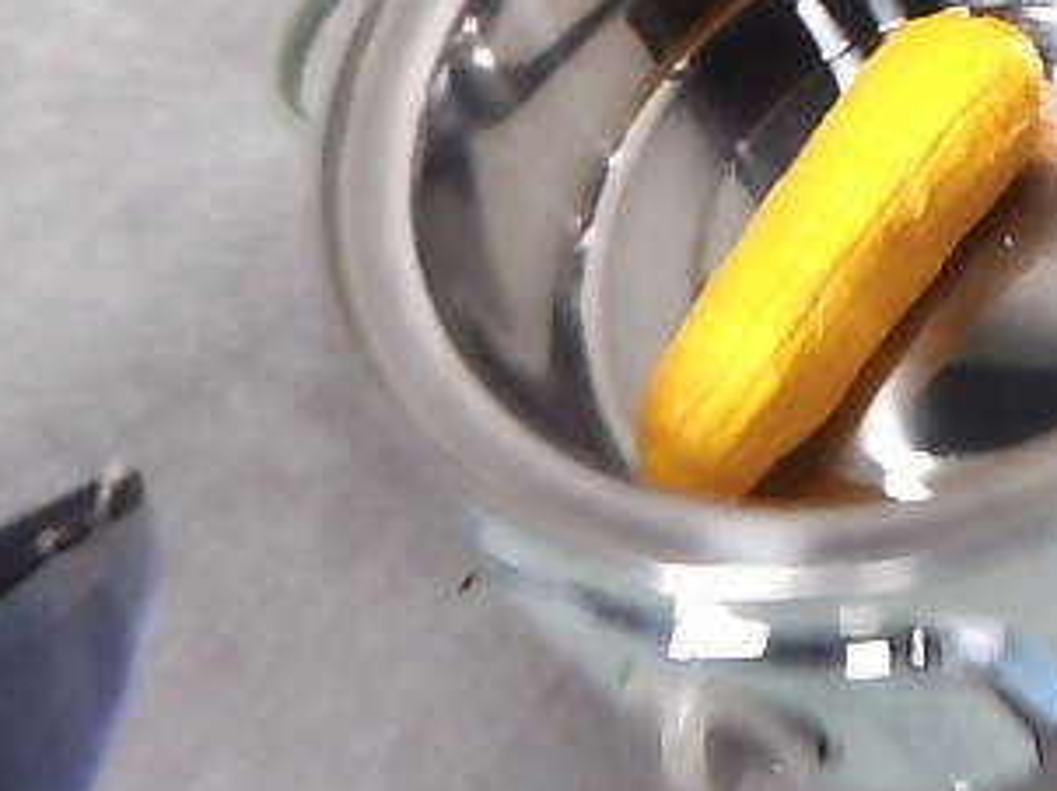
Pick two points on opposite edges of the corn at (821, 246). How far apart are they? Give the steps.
Physical size ≈ 4.0 cm
Edges: (763, 201), (904, 311)
Apparent size = √((904 - 763)² + (311 - 201)²) = 179 px
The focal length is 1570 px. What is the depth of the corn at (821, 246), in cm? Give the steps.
Distance = focal length × physical size / apparent size = 1570 × 4.0 / 179 = 35.1 cm
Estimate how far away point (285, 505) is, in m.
0.471
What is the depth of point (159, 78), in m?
0.598
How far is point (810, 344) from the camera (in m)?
0.339
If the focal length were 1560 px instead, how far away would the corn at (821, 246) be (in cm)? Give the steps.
Distance = focal length × physical size / apparent size = 1560 × 4.0 / 179 = 34.9 cm
